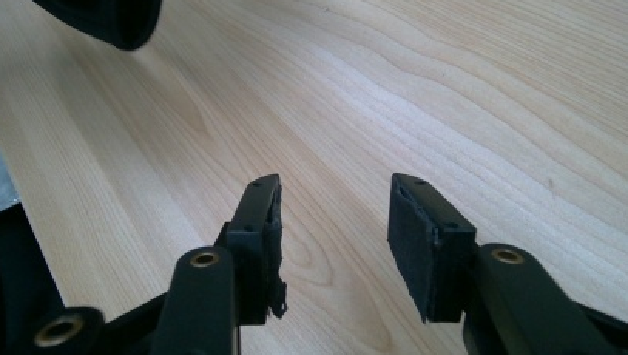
- What distance is point <2, 65> from the camera at? Measure in centimetres. Number only.
= 28
- Point <232, 124> is how far from the camera? Measure in centimetres. Number only.
= 20
- Which one is farther, camera-wise: point <40, 326> or point <338, 329>?
= point <338, 329>
- How far back from the lens is point <264, 223>? Measure in centimetres. Number only.
= 8
- So how far away from us is point <440, 8> in this picture? Measure in centimetres. Number only.
= 20
